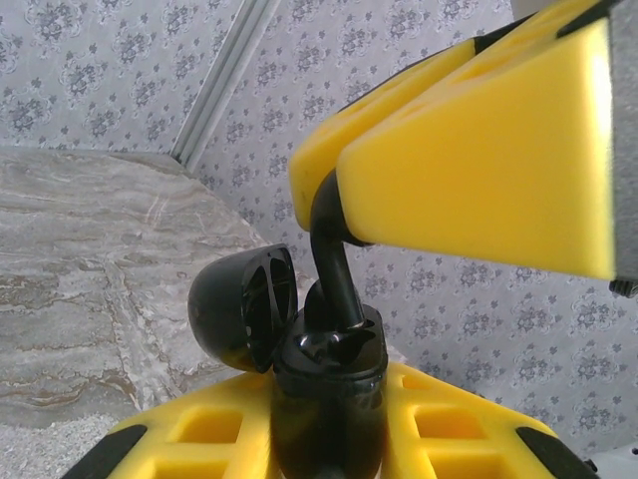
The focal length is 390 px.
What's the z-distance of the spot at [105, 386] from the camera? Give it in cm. 32.1
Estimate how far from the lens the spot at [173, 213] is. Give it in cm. 59.9
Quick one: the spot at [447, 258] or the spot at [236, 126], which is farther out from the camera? spot at [236, 126]
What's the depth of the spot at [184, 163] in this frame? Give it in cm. 82.2
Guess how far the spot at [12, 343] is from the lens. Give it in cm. 30.6
